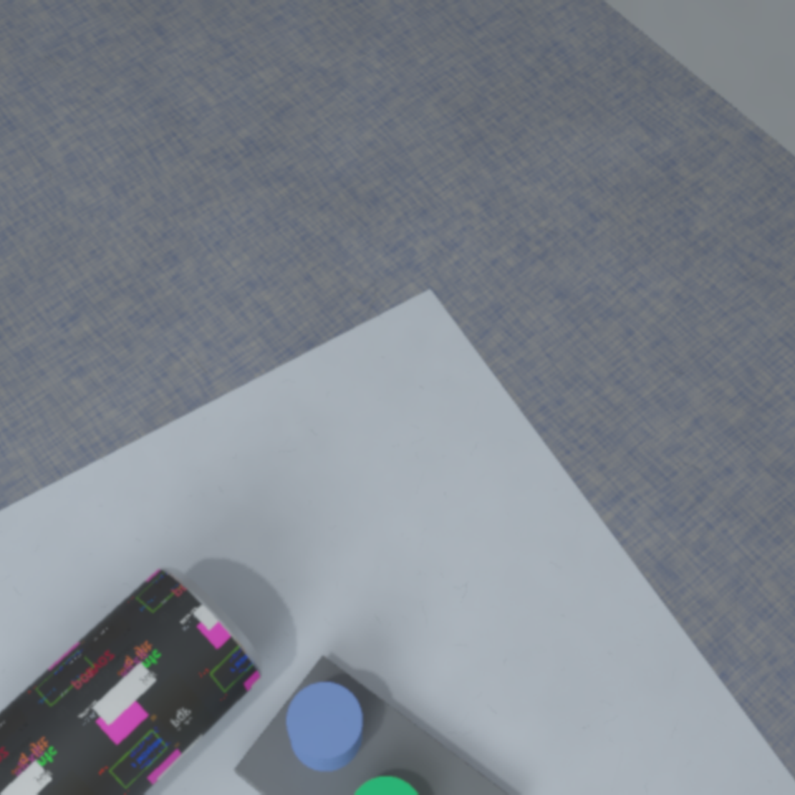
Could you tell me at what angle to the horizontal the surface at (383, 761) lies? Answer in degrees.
0°
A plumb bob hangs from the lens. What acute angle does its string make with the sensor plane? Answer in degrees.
62°
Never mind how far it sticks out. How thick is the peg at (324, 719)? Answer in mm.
32 millimeters
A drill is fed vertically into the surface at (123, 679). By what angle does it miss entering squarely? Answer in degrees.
4°
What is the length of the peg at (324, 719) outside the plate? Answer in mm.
29 millimeters
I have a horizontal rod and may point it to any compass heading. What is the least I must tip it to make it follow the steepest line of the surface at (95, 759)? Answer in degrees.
31°
